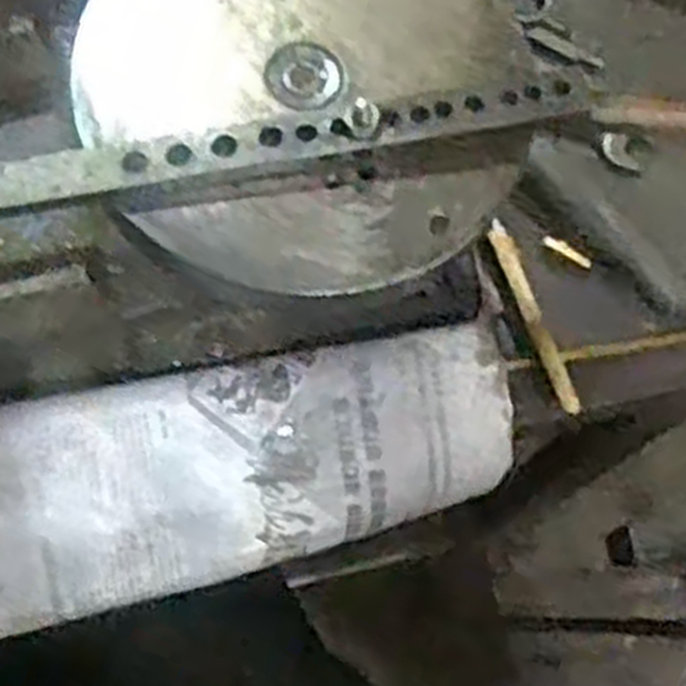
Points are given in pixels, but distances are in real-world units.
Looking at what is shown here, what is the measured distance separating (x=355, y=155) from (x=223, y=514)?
0.627 ft

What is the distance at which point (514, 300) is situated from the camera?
1.868 feet

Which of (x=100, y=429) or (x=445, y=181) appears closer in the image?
(x=445, y=181)

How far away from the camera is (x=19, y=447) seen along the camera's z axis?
1.671 feet

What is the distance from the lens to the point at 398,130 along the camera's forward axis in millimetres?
444

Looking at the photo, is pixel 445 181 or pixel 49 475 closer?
pixel 445 181

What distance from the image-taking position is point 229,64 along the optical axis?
460 mm

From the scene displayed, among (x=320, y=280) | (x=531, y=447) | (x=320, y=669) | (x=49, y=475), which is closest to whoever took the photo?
(x=320, y=280)

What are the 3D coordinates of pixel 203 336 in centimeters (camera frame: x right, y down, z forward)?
(-7.2, -0.3, 55.7)

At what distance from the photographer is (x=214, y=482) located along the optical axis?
1.732ft

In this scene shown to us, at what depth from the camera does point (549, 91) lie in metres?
0.453

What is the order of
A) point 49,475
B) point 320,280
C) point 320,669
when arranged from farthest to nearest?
1. point 320,669
2. point 49,475
3. point 320,280

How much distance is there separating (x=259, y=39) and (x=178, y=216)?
9.0 cm

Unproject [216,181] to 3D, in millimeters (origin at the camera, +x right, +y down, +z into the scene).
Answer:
(-50, -64, 434)

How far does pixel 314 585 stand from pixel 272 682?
0.487 meters

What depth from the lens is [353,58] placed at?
1.535 feet

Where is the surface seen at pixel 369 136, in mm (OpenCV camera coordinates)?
(10, -81, 437)

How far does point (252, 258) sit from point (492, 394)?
16.7 cm

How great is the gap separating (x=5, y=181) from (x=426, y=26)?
191mm

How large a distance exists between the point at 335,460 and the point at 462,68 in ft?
0.630

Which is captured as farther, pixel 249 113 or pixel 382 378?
pixel 382 378

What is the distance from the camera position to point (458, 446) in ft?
1.792

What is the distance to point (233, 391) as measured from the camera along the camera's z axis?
53.0 cm
